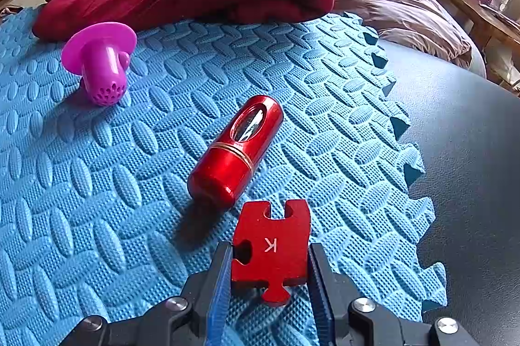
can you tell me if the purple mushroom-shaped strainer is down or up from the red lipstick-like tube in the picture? up
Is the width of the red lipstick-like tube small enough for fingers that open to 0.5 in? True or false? false
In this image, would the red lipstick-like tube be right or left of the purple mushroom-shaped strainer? right
